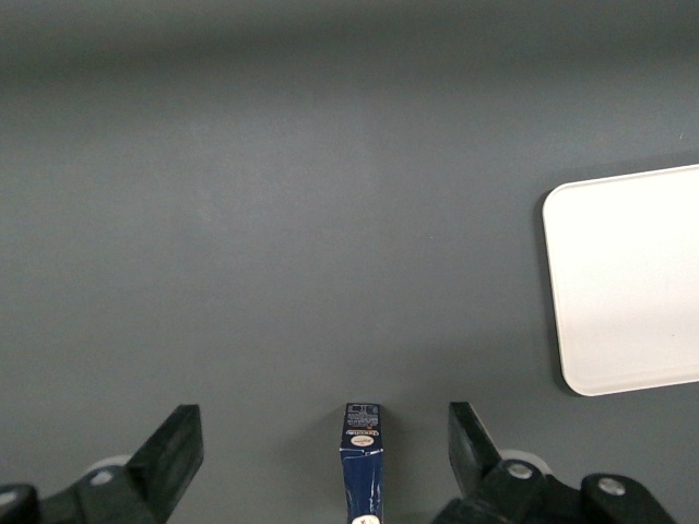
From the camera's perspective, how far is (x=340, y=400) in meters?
0.50

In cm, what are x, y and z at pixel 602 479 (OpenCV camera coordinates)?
(5.7, 4.9, 9.6)

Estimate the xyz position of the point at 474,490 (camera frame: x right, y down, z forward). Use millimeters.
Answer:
(29, 54, 101)

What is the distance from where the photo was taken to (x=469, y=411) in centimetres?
13.7

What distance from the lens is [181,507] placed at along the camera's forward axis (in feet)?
1.66

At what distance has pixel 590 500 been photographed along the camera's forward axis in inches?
3.59

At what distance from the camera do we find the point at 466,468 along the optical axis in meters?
0.12

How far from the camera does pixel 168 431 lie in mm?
129

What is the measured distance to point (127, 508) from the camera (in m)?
0.09

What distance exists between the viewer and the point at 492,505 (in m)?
0.09

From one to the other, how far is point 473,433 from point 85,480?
0.336ft

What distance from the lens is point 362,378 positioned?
0.50m

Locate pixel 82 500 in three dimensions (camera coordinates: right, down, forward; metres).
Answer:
(-0.062, 0.053, 0.097)
